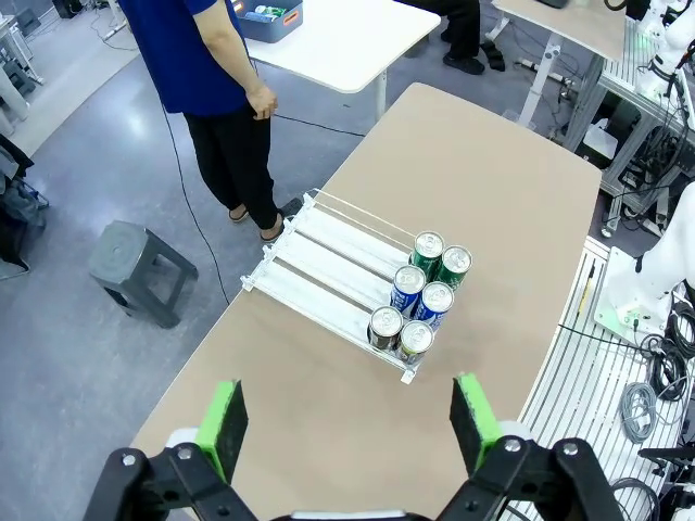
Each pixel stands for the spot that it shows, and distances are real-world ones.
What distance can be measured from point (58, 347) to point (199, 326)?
88.8cm

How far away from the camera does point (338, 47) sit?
1.05 meters

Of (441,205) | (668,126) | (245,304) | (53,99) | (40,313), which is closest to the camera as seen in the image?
(245,304)

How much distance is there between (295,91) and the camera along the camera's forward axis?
2.19 metres

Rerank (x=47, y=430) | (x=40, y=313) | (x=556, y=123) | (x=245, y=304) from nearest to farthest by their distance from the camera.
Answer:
(x=245, y=304) < (x=47, y=430) < (x=40, y=313) < (x=556, y=123)

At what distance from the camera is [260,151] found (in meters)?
1.29

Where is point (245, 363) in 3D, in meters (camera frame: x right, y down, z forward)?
(-0.208, 0.164, 0.715)

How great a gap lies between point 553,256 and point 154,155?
7.364ft

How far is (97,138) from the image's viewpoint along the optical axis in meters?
2.23

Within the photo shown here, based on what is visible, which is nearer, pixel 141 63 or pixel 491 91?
pixel 491 91

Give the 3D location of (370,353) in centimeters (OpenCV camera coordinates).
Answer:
(3.0, 14.2, 71.8)

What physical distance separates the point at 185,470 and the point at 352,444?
2.004 ft

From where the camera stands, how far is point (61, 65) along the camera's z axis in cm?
266.1

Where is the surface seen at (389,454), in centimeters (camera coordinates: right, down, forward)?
(6.1, 31.3, 64.2)

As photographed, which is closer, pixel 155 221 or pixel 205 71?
pixel 205 71

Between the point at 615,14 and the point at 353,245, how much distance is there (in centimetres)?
165.7

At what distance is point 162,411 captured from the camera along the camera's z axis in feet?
2.21

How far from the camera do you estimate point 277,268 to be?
788 mm

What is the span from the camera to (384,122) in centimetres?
94.7

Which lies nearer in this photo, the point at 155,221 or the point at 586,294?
the point at 586,294

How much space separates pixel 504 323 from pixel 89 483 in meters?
1.91

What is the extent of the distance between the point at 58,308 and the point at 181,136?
1.27 metres

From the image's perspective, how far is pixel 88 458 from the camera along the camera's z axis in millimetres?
1427
